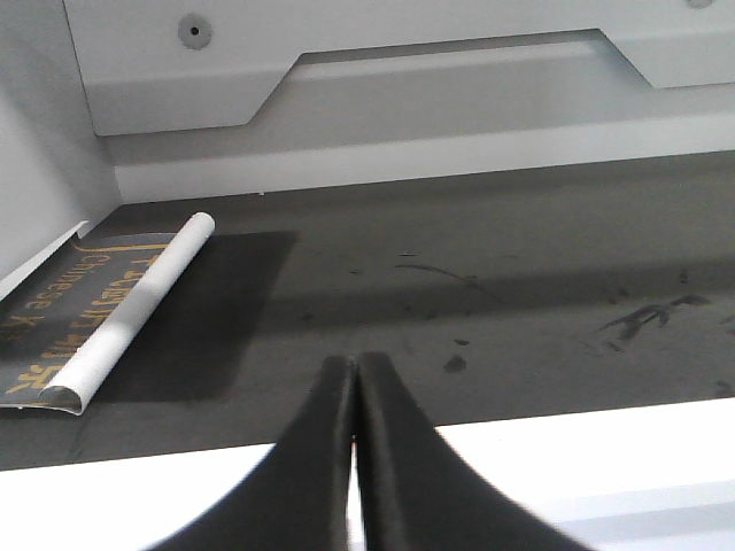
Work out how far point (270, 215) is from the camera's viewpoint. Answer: About 903 mm
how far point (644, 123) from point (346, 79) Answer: About 540 mm
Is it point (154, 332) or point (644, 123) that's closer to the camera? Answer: Point (154, 332)
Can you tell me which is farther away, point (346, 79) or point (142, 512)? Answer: Point (346, 79)
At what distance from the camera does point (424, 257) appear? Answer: About 688 mm
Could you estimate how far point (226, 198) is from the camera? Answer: About 1013 mm
